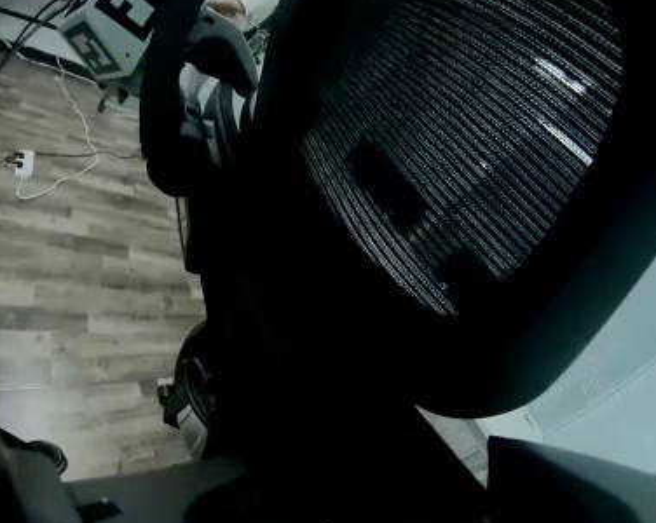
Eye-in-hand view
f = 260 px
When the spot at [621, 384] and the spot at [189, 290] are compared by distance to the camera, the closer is the spot at [621, 384].
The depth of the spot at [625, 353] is 632 mm.
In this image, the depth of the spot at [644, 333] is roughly 589 mm.
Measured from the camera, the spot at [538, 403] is 845 mm away.
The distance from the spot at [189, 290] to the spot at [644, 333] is 2200 mm.
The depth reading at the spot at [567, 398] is 760 mm.
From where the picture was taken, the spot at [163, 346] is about 1042 mm away.
